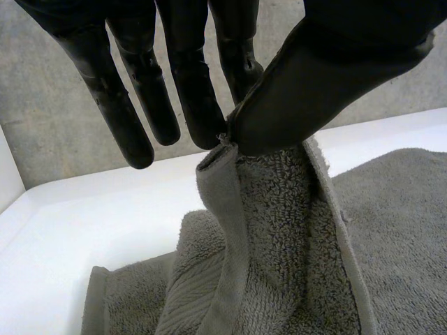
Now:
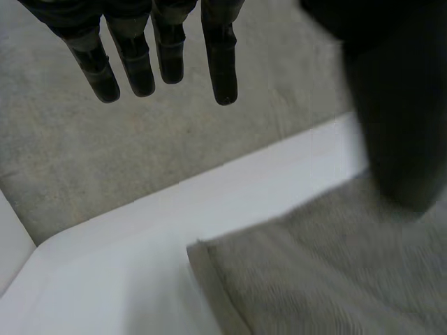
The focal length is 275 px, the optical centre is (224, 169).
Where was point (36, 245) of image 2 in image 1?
[26, 189]
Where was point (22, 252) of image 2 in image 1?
[13, 191]
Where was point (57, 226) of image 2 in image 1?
[47, 176]
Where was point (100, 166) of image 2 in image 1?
[95, 131]
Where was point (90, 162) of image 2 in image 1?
[87, 125]
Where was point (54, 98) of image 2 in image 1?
[65, 63]
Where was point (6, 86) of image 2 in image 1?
[25, 45]
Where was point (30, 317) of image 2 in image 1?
[16, 237]
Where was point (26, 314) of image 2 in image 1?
[13, 235]
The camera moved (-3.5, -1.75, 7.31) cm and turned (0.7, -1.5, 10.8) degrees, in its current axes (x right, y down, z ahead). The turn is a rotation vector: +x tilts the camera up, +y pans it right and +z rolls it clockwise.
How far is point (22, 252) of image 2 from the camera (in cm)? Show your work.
Same point in image 1: (13, 191)
Lens distortion: small
Corrected for the turn = (13, 191) rotated by (-0.7, 1.5, -10.8) degrees = (32, 232)
Disparity in y = 232 − 252 = -20 px
Pixels from centre = 232 − 169 = 63 px
Depth = (focal length × move down − pixels from centre × move ahead) ÷ disparity = (275 × (-1.75) − 63 × 7.31) ÷ (-20) = (-481.25 − 460.53) ÷ (-20) = -941.78 ÷ (-20) = 47.1 cm
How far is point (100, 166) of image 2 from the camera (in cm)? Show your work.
Same point in image 1: (95, 131)
Lens distortion: small
Corrected for the turn = (95, 131) rotated by (-0.7, 1.5, -10.8) degrees = (99, 159)
Disparity in y = 159 − 166 = -7 px, too small to triangulate
Depth by eye ≈ 53.8 cm
